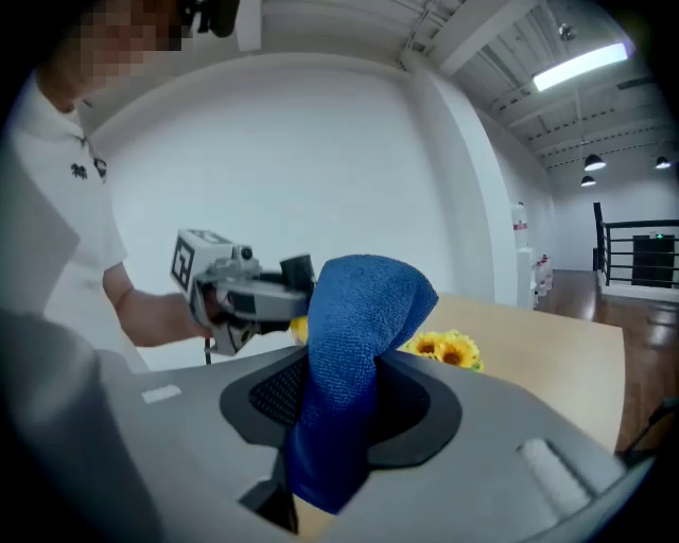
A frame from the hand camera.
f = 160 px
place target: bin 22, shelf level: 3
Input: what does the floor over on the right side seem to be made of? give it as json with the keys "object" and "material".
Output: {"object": "floor", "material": "wood"}
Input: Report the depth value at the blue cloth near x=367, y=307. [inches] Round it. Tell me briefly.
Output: The depth of the blue cloth near x=367, y=307 is 4 inches.
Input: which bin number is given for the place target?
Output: bin 22
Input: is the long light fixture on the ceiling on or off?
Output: it's switched on.
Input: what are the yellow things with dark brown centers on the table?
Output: they look like sunflowers.
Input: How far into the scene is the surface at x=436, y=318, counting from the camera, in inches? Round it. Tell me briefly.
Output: The estimated depth of the surface at x=436, y=318 from the camera is 27 inches.
